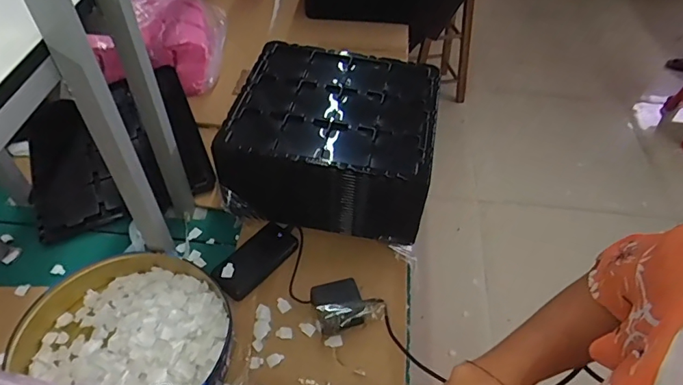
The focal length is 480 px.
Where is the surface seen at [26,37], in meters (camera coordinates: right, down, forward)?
(-0.324, -0.159, 0.492)

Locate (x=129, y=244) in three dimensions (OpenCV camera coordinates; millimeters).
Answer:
(-402, 98, 906)

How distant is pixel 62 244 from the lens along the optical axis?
0.90 meters

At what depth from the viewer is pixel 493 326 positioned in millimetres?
1589

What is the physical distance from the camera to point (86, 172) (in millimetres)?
1012

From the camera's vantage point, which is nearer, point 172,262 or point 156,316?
point 156,316

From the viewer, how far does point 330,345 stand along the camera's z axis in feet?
2.56

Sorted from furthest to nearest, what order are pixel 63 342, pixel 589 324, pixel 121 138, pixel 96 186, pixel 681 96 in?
pixel 681 96 > pixel 96 186 > pixel 63 342 > pixel 121 138 > pixel 589 324

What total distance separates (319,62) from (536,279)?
1198 millimetres

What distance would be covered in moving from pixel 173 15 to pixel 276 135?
20.99 inches

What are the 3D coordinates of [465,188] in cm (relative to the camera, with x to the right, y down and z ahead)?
(49.5, -1.5, 191.9)

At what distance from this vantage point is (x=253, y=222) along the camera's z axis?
3.039ft

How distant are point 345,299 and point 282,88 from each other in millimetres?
426

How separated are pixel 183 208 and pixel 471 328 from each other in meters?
1.08

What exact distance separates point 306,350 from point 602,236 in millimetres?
1491

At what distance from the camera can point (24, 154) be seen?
3.408 ft

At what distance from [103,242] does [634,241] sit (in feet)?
2.81

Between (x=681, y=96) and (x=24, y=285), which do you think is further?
(x=681, y=96)

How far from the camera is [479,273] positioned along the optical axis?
170.0 centimetres

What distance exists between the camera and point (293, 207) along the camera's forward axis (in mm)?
889

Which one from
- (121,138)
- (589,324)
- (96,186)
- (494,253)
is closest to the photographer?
(589,324)

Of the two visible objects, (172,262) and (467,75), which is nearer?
(172,262)

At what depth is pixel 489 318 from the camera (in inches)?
62.90
